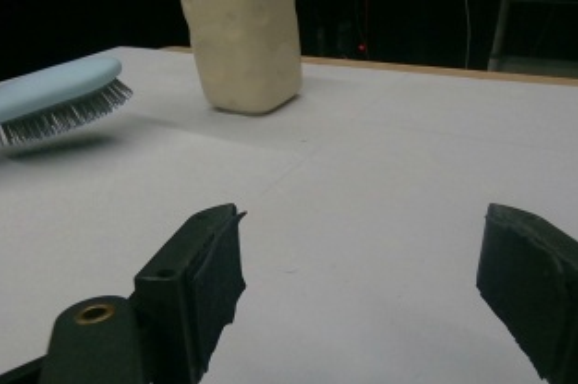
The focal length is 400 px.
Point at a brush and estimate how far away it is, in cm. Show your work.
Position in the image: (63, 96)
Opposite edges: (23, 76), (40, 139)
Size in pixels = √((40 - 23)² + (139 - 76)²) = 65 px
Actual size ≈ 4.9 cm
Distance from the camera = focal length × actual size / size in pixels = 400 × 4.9 / 65 = 30.2 cm
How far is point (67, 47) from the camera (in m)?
1.03
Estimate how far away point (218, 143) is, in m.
0.33
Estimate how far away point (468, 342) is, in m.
0.16
